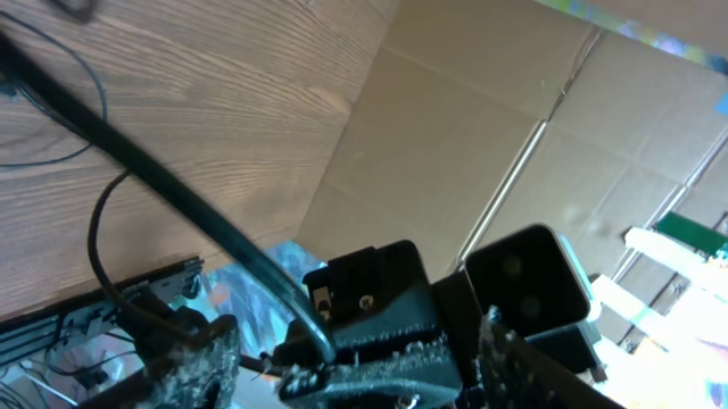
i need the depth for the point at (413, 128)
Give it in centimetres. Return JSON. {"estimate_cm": 94.3}
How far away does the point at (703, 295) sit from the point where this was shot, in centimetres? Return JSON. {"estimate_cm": 75.4}
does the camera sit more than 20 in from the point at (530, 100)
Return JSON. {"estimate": true}
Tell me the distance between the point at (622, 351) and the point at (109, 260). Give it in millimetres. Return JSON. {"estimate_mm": 1021}
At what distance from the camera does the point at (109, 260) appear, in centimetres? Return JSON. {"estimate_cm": 52.3}
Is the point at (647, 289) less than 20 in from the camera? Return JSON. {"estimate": false}
